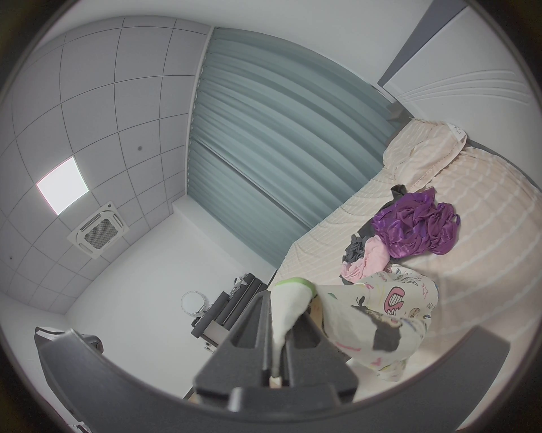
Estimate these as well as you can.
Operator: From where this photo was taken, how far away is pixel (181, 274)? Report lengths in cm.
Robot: About 266.7 cm.
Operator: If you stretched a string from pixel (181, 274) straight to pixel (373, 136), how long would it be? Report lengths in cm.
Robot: About 384.7 cm.
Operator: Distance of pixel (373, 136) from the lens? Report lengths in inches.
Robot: About 45.2 in.
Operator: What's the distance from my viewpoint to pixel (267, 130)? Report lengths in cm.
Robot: About 157.4 cm.
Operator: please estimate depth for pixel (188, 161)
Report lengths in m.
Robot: About 2.610 m.
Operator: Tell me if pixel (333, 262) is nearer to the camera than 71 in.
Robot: Yes.
